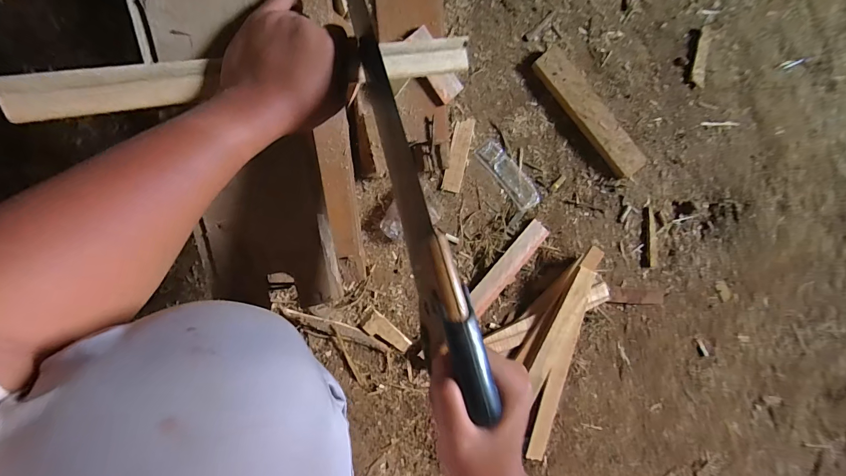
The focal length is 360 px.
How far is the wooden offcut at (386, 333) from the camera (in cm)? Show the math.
Endpoints: (366, 316), (405, 352)
Real span ≈ 8.6 cm
Apparent span = √((405 − 366)² + (352 − 316)²) = 53 px
Distance = focal length × real span / apparent span = 360 × 8.6 / 53 = 58.4 cm
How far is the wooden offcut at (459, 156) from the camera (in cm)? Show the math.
Endpoints: (467, 118), (450, 192)
Real span ≈ 12.7 cm
Apparent span = √((467 − 450)² + (192 − 118)²) = 76 px
Distance = focal length × real span / apparent span = 360 × 12.7 / 76 = 60.2 cm
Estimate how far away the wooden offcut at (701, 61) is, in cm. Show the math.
Endpoints: (706, 25), (696, 87)
Real span ≈ 11.7 cm
Apparent span = √((706 − 696)² + (87 − 25)²) = 63 px
Distance = focal length × real span / apparent span = 360 × 11.7 / 63 = 66.9 cm
